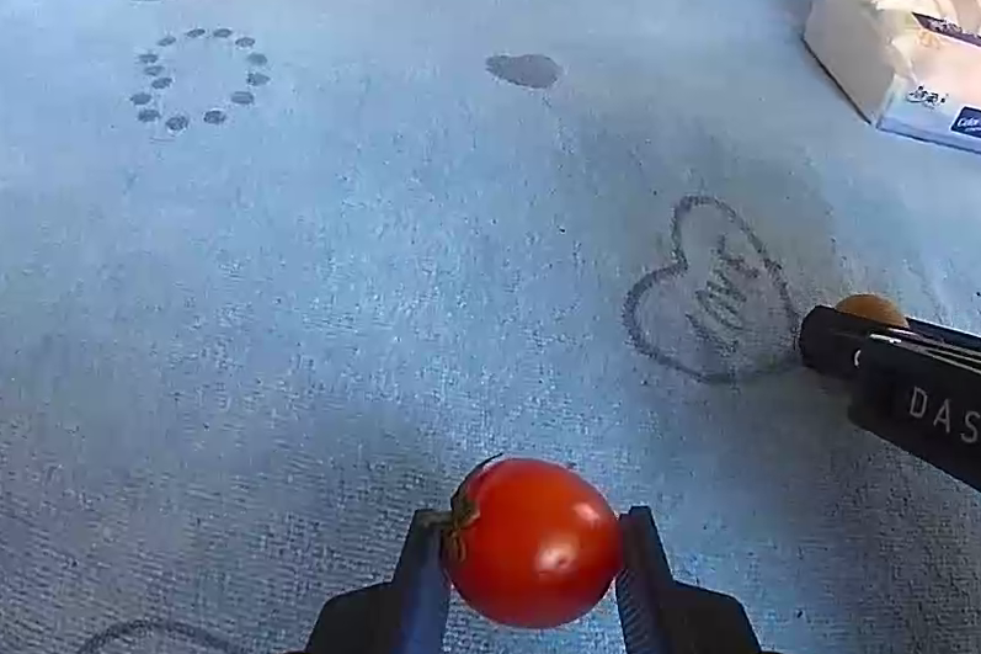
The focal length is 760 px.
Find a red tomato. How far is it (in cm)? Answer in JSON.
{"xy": [528, 545], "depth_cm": 10.5}
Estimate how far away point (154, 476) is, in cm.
14.5
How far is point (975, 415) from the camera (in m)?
0.11
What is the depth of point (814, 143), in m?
0.31
